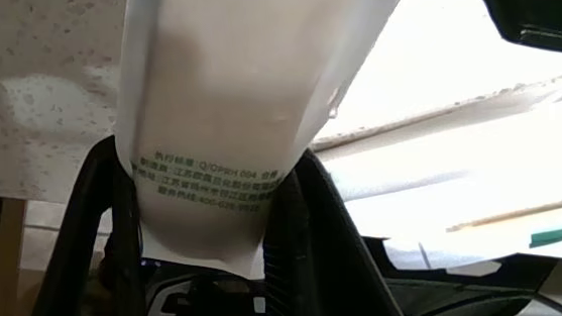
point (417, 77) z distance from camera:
23.4 cm
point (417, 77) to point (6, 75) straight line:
13.6 cm
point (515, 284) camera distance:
43.9 cm
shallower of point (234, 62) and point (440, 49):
point (234, 62)
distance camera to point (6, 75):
20.1 cm
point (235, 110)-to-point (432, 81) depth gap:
13.3 cm
